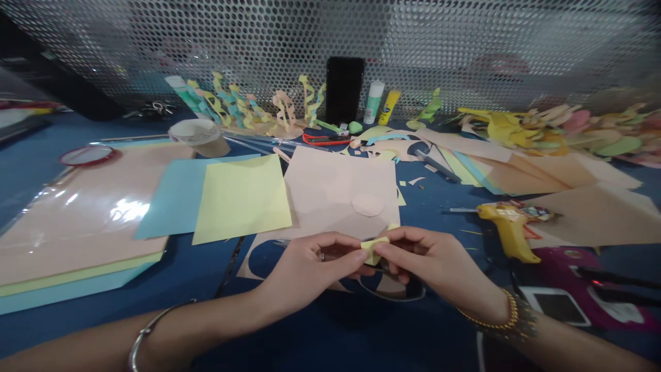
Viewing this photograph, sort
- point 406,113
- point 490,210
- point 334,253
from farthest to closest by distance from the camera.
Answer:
point 406,113, point 490,210, point 334,253

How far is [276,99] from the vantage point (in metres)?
0.327

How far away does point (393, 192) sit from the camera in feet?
0.966

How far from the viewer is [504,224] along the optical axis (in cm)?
24.5

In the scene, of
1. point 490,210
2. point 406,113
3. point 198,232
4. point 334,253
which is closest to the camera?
point 334,253

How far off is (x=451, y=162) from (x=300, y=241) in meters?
0.368

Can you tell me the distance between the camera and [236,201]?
264 millimetres

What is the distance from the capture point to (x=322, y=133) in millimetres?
398

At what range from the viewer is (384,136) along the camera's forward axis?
1.241ft

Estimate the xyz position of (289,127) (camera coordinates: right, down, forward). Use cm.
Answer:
(-10.7, -18.6, 39.6)

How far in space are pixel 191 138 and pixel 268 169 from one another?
0.445 feet

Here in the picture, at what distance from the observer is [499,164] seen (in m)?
0.338

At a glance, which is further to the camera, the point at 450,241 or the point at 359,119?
the point at 359,119

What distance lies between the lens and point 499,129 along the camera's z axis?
1.300 feet

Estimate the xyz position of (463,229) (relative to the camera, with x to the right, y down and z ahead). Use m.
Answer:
(0.204, 0.092, 0.254)

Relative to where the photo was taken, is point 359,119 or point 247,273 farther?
point 359,119

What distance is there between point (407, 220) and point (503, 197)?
19.7 centimetres

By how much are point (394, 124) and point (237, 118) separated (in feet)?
1.392

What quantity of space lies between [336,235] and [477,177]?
0.330 meters

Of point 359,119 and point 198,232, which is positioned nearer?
point 198,232

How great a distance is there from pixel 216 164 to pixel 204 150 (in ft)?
0.126

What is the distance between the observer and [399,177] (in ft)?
1.047

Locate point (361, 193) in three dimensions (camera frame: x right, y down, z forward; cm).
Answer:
(5.0, 1.8, 29.1)
